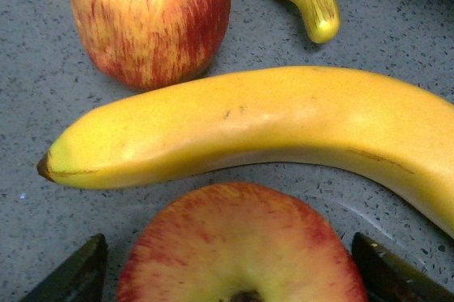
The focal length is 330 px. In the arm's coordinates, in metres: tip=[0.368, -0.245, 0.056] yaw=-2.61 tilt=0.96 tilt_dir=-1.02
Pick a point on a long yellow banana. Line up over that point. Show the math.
Long yellow banana: at (259, 127)
Where the gripper would land: (222, 239)
Offset right in the image ≈ 0.014 m
Offset up in the image ≈ 0.040 m
Image right, in the arm's axes = (cos(yaw), sin(yaw)) = (cos(-2.61), sin(-2.61)) = (-0.862, -0.507)
Image up, in the arm's axes = (-sin(yaw), cos(yaw)) = (0.507, -0.862)
Move = offset right × image right + offset up × image up = 0.014 × (-0.862, -0.507) + 0.040 × (0.507, -0.862) = (0.008, -0.042) m
Goal = tip + move = (0.368, -0.245) + (0.008, -0.042) = (0.376, -0.287) m
Length of the move = √(0.008² + (-0.042)²) = 0.043 m
Lined up before moving (within 0.02 m)? 0.043 ≥ 0.02, so no
